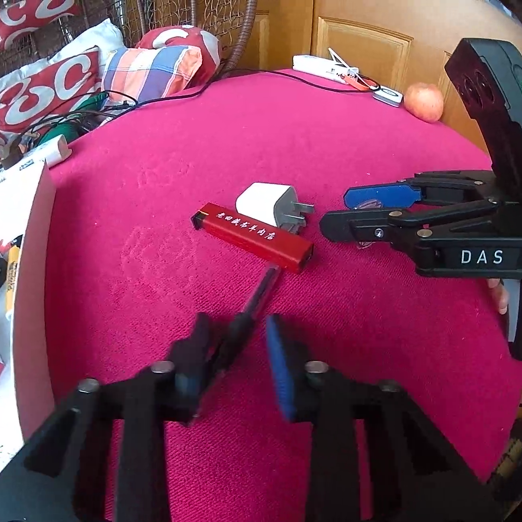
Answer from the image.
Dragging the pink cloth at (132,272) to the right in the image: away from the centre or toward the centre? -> toward the centre
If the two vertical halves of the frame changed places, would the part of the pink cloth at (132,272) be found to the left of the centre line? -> no
